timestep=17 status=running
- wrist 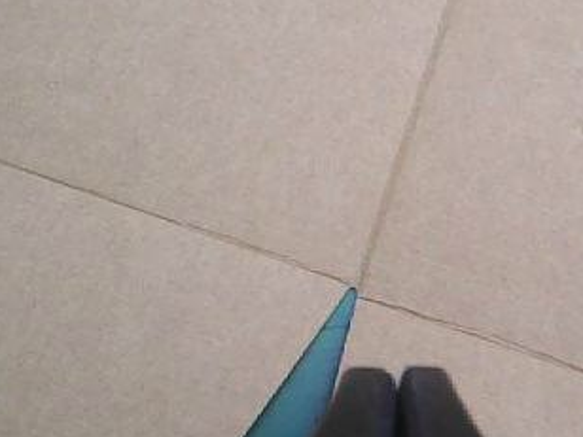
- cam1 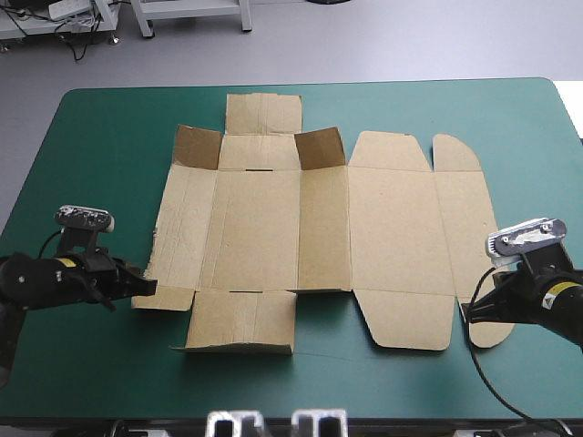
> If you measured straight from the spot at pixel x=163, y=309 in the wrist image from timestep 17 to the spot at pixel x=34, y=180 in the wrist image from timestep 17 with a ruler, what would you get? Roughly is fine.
4cm
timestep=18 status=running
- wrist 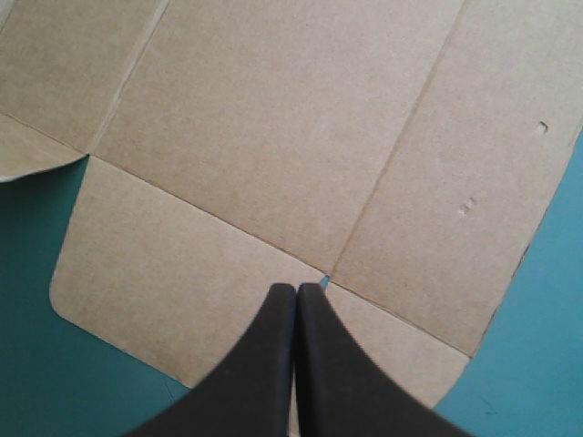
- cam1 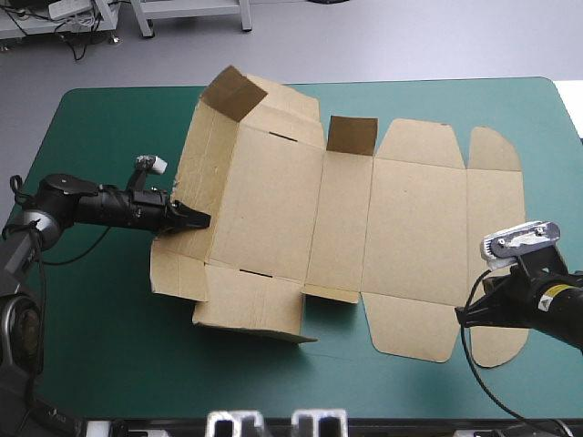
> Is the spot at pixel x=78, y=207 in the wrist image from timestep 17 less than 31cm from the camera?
Yes
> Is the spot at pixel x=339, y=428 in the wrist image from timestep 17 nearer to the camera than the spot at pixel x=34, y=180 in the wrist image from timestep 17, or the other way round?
The spot at pixel x=339, y=428 in the wrist image from timestep 17
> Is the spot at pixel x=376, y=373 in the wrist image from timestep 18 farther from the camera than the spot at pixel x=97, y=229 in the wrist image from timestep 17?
No
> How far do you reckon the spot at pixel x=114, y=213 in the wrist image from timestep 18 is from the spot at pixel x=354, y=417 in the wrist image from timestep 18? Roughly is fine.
20cm
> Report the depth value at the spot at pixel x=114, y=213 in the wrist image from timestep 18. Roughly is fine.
24cm
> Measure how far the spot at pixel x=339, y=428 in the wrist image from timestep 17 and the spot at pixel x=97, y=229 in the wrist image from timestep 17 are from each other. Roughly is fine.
14cm
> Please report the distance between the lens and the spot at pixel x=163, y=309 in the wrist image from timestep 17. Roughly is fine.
23cm
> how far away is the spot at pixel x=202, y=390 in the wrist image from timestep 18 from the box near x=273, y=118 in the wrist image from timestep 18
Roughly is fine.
19cm
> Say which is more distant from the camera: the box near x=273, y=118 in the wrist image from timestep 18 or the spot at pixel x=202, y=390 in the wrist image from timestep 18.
The box near x=273, y=118 in the wrist image from timestep 18
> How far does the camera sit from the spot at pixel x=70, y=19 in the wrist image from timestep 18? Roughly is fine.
25cm
